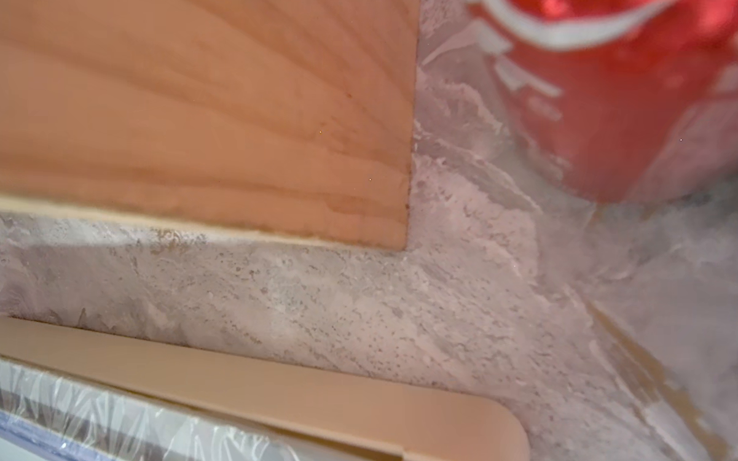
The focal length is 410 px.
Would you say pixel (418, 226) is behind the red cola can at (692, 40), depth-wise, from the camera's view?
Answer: yep
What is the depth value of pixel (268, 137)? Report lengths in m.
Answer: 0.082 m
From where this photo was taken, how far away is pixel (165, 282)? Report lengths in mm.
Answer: 206 mm
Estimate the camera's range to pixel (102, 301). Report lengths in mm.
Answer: 226 mm
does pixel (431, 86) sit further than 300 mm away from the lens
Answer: nope
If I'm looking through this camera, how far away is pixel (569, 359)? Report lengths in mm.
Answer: 132 mm
